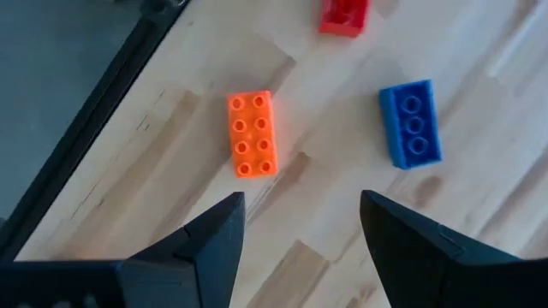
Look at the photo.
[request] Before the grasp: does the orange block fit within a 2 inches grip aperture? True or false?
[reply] true
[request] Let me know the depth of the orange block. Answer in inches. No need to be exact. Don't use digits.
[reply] eight inches
